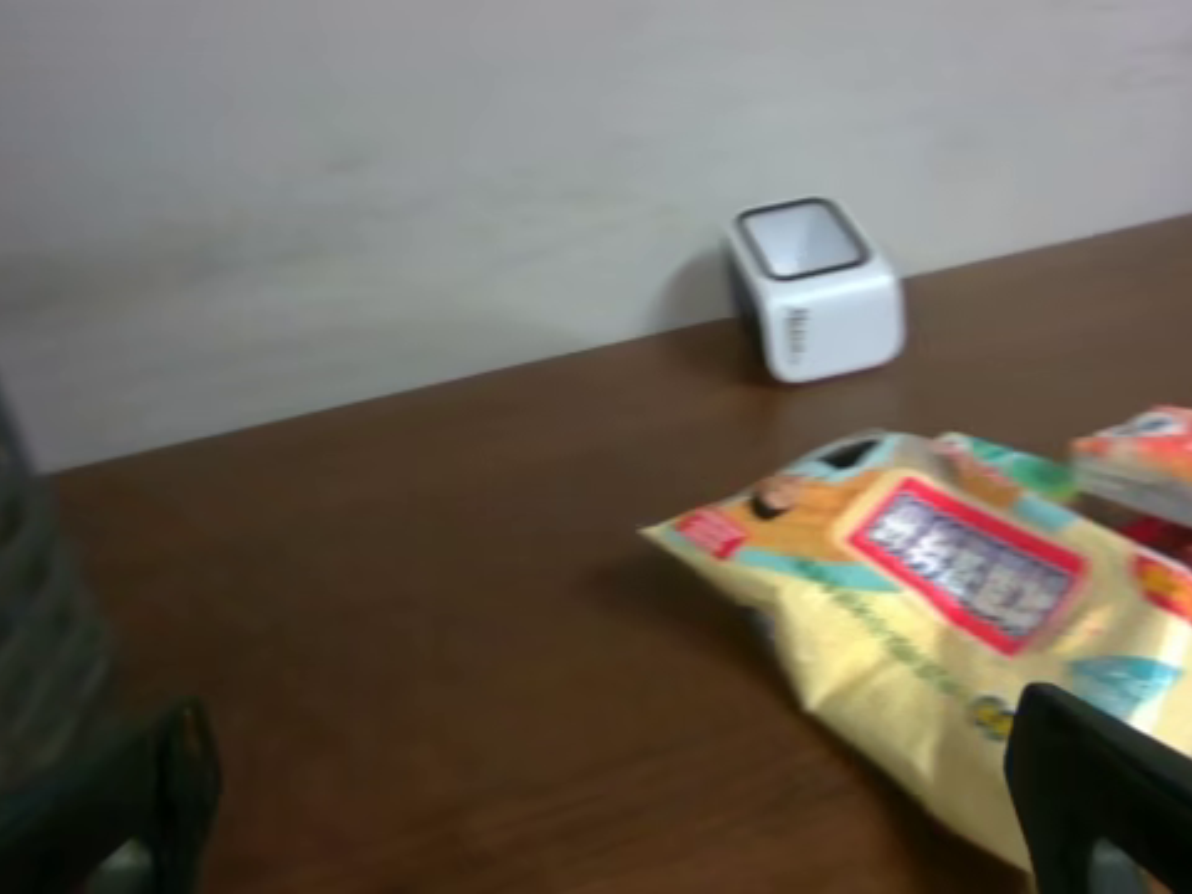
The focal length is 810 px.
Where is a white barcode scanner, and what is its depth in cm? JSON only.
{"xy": [818, 289], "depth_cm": 50.9}
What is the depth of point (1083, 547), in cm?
26.5
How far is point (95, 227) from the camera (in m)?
0.53
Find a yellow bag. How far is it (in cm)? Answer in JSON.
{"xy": [939, 587], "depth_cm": 30.1}
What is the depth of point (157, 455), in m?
0.59
